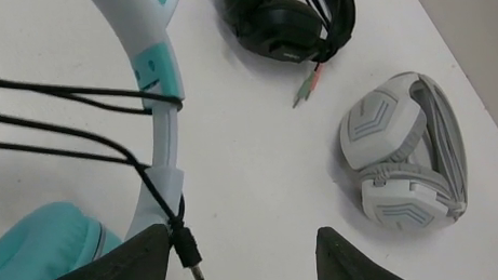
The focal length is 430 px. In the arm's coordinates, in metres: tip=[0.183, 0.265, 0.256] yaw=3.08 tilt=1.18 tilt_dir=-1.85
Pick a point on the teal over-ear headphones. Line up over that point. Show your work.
Teal over-ear headphones: at (56, 240)
Where the gripper would land: (115, 267)
Gap right in the picture ≈ -0.057 m
Gap up in the picture ≈ -0.003 m
Picture right, in the arm's axes = (cos(yaw), sin(yaw)) = (cos(3.08), sin(3.08)) = (-0.998, 0.062)
Picture up, in the arm's axes = (-sin(yaw), cos(yaw)) = (-0.062, -0.998)
Move = gap right × picture right + gap up × picture up = -0.057 × (-0.998, 0.062) + (-0.003) × (-0.062, -0.998) = (0.057, -0.001) m
Target = tip + move = (0.183, 0.265) + (0.057, -0.001) = (0.240, 0.264) m
Length of the move = √(0.057² + (-0.001)²) = 0.057 m
Lined up before the move (within 0.02 m)? 0.057 ≥ 0.02, so no
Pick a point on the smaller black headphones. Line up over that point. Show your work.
Smaller black headphones: at (274, 26)
Where the gripper would land: (115, 267)
Gap right in the picture ≈ 0.122 m
Gap up in the picture ≈ 0.236 m
Picture right, in the arm's axes = (cos(yaw), sin(yaw)) = (cos(3.08), sin(3.08)) = (-0.998, 0.062)
Picture up, in the arm's axes = (-sin(yaw), cos(yaw)) = (-0.062, -0.998)
Move = gap right × picture right + gap up × picture up = 0.122 × (-0.998, 0.062) + 0.236 × (-0.062, -0.998) = (-0.136, -0.228) m
Target = tip + move = (0.183, 0.265) + (-0.136, -0.228) = (0.047, 0.037) m
Length of the move = √((-0.136)² + (-0.228)²) = 0.265 m
Lined up before the move (within 0.02 m)? 0.265 ≥ 0.02, so no
